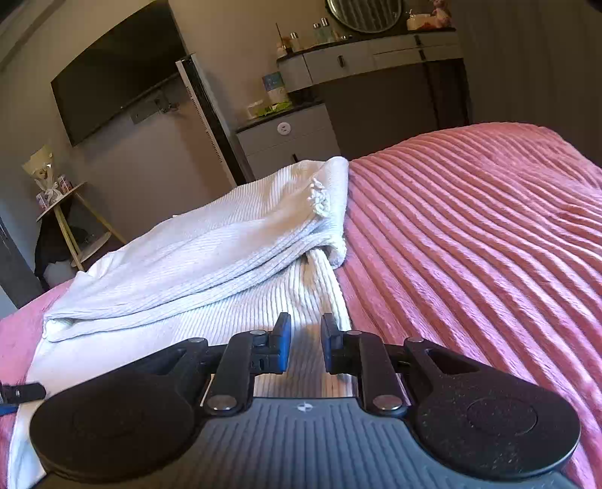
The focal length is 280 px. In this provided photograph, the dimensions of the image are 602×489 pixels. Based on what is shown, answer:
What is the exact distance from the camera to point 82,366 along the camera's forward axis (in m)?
0.159

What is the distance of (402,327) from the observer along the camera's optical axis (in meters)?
0.128

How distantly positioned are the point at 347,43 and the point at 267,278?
1.154 metres

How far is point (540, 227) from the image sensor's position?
12.8 centimetres

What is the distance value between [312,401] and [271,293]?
0.108 meters

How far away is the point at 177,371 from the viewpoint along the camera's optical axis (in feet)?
0.219

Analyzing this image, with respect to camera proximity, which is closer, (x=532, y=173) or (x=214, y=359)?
(x=214, y=359)

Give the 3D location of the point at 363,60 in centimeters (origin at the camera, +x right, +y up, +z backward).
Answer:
(23.5, 80.2, -93.7)

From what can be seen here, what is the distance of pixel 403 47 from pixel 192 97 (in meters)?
0.987

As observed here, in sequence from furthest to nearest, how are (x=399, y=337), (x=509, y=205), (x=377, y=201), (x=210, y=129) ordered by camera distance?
(x=210, y=129), (x=377, y=201), (x=509, y=205), (x=399, y=337)

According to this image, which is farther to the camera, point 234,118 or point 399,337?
point 234,118

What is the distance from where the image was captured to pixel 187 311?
0.178 metres

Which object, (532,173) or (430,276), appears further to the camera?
(532,173)

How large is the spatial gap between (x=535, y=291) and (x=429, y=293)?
0.189 ft

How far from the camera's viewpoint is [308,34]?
1.105 m

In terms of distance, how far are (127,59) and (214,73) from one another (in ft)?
1.879

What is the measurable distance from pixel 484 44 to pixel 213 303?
130.1 cm

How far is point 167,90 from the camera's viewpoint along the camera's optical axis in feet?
4.182

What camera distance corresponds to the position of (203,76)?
108.7 centimetres

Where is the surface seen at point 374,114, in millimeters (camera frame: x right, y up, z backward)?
(379, 783, -1395)

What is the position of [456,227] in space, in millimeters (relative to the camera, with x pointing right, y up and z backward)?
(97, 18, -163)

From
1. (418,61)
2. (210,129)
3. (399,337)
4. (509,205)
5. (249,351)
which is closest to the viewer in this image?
(249,351)

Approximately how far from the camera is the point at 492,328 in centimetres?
10.2
